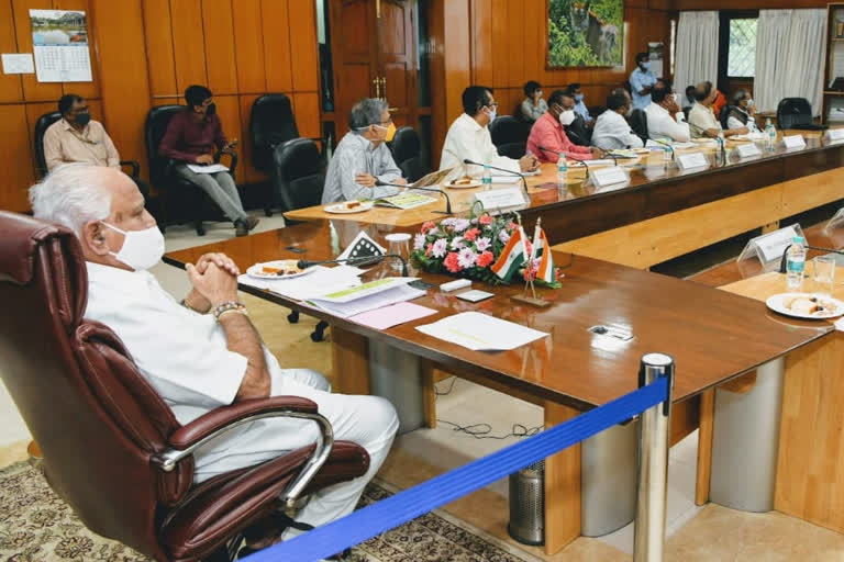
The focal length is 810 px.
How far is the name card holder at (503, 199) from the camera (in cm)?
380.4
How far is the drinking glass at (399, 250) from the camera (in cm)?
286.5
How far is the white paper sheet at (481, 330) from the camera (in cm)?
203.9
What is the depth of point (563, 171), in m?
4.842
